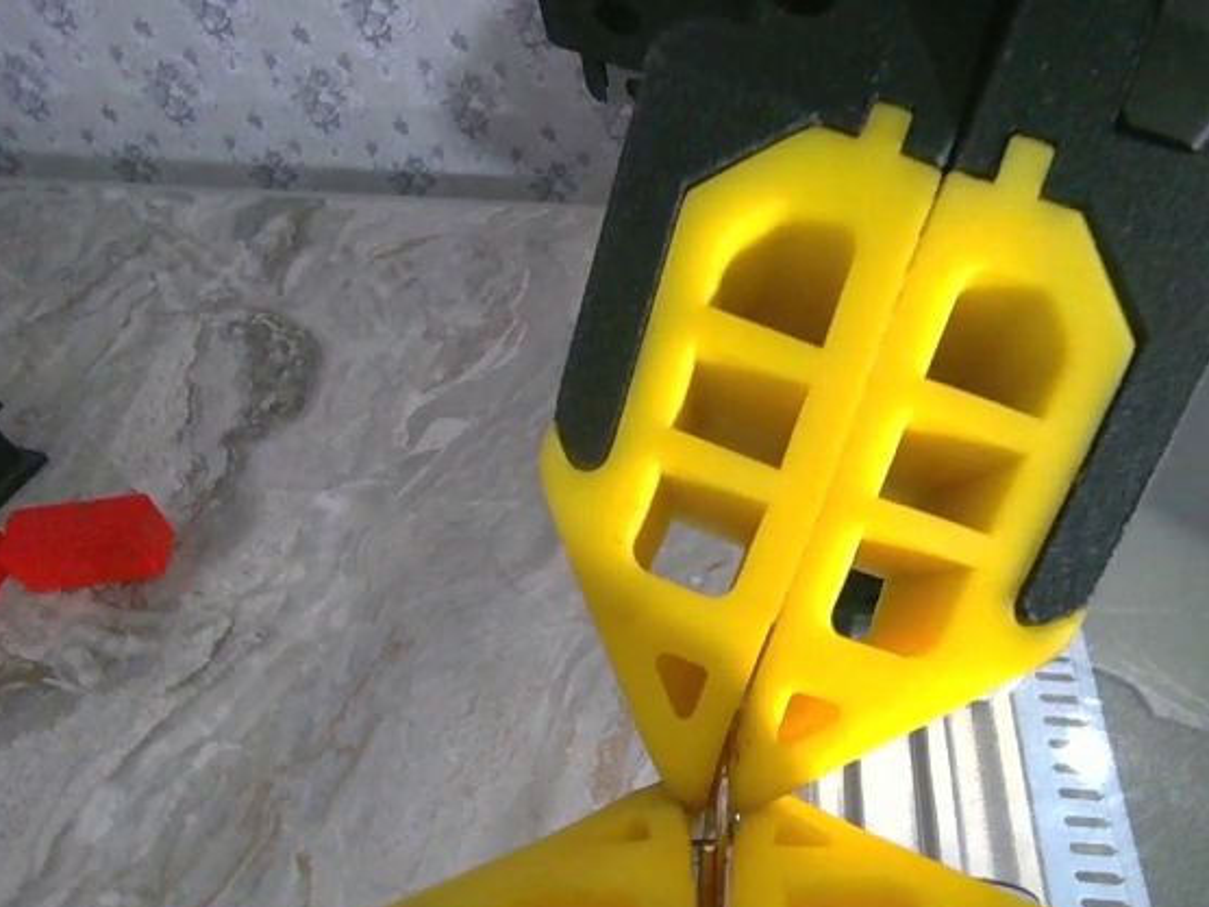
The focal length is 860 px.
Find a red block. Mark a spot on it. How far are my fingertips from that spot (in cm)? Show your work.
Where the fingertips would meet: at (709, 844), depth ≈ 9.3 cm
Red block: at (114, 538), depth ≈ 38.7 cm
Ahead = object depth - fingertip depth = 38.7 - 9.3 = 29.4 cm
Right of the fingertips ≈ -26.9 cm
Down from the fingertips ≈ -2.8 cm
Total distance = √(ahead² + right² + down²) = √(29.4² + (-26.9)² + (-2.8)²) = 39.9 cm
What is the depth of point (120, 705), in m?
0.367
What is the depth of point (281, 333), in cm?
52.1
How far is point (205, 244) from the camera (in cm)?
57.8
